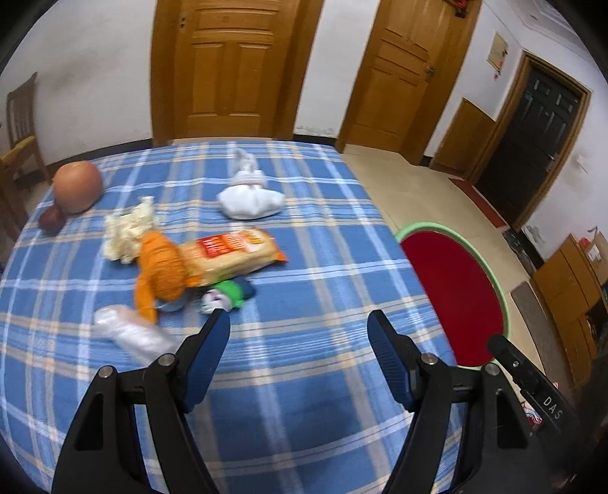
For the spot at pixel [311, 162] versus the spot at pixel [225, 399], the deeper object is the spot at pixel [311, 162].
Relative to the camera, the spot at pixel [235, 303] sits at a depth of 16.5 centimeters.
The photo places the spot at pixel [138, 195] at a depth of 23.4 centimeters.
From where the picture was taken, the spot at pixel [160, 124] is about 118.5 centimeters away.
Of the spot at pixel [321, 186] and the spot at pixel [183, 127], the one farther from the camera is the spot at pixel [183, 127].
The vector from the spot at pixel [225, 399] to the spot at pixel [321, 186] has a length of 27.1 centimeters.
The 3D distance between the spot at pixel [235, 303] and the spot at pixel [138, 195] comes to 20.1 centimeters.
